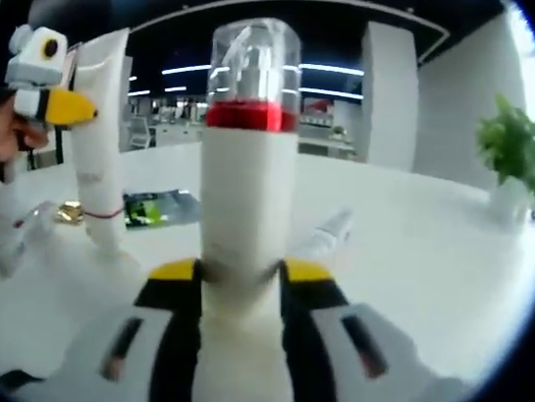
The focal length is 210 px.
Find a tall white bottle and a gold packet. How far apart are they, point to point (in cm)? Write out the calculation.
Tall white bottle: pixel (248, 136), depth ~ 7.4 cm
Gold packet: pixel (70, 211), depth ~ 20.8 cm
Difference in the image plane ~ 24.8 cm
Depth difference = 20.8 - 7.4 = 13.4 cm
Total distance = sqrt(difference in the image plane**2 + depth difference**2) = sqrt(24.8**2 + 13.4**2) = 28.2 cm
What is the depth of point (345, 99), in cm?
450.7
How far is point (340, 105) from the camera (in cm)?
461.4
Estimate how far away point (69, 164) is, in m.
0.457
